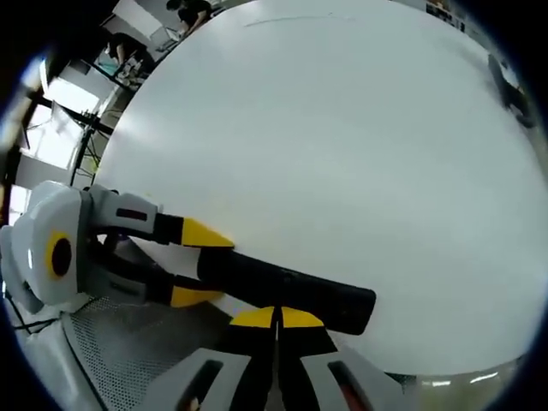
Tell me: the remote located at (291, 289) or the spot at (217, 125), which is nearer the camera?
the remote located at (291, 289)
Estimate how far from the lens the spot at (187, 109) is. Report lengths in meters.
0.229 m
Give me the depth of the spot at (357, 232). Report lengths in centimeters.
12.9 cm
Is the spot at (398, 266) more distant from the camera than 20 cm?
no
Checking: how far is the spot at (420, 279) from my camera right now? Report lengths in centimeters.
10.4 cm
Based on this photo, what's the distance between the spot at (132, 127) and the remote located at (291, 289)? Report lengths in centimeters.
52.9 cm
